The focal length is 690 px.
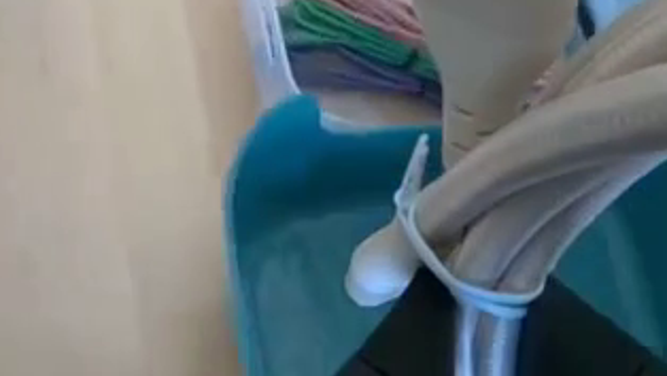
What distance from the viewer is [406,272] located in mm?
106

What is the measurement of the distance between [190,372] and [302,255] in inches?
3.00

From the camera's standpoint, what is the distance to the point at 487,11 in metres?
0.093

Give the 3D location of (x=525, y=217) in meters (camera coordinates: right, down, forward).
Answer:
(0.025, 0.004, 0.089)

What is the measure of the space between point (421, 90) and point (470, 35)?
0.308 m

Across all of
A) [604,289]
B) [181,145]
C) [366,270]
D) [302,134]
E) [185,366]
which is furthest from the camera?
[604,289]

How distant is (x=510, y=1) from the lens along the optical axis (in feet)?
0.299

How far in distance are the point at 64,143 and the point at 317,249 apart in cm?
13.1

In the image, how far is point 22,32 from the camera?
0.358 m

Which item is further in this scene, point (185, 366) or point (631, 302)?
point (631, 302)

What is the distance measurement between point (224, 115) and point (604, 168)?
307mm

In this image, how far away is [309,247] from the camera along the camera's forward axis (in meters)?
0.359

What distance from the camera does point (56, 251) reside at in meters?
0.332

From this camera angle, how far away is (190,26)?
38.4 cm

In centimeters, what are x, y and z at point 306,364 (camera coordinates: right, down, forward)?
(-1.2, 8.6, 34.2)

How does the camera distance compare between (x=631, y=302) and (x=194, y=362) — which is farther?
(x=631, y=302)

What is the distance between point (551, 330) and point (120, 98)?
1.037ft

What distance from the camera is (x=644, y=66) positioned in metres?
0.079

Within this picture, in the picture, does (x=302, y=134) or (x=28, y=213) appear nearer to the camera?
(x=302, y=134)

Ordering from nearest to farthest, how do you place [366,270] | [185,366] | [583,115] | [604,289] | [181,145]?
[583,115]
[366,270]
[185,366]
[181,145]
[604,289]

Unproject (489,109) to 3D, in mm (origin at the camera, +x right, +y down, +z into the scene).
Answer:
(24, -12, 103)

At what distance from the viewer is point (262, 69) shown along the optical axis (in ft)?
1.231
